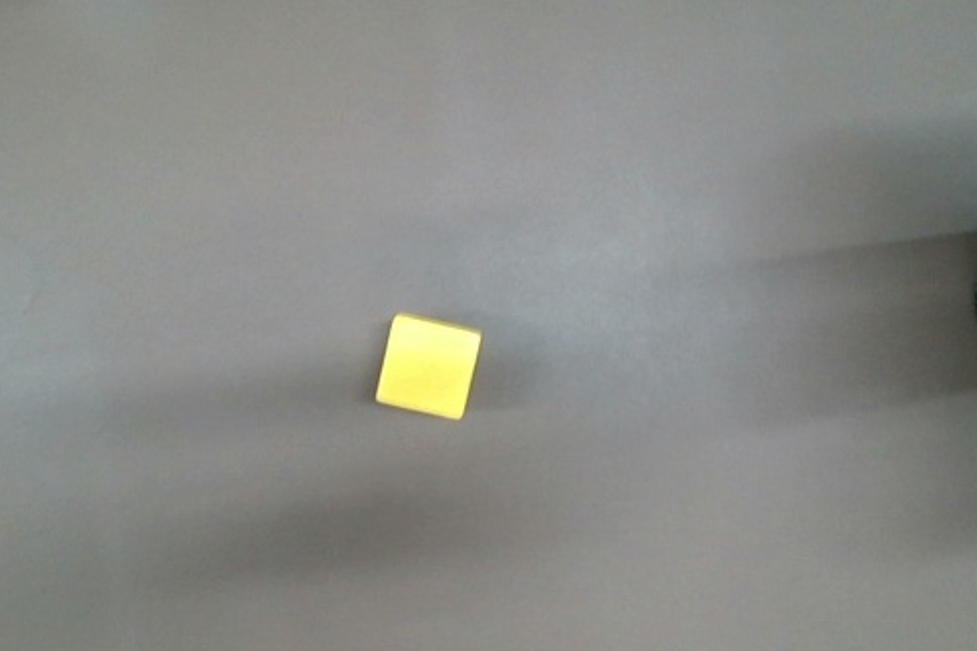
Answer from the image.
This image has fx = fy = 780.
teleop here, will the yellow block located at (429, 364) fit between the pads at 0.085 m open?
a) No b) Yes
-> b
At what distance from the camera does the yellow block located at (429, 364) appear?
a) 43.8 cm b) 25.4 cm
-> a
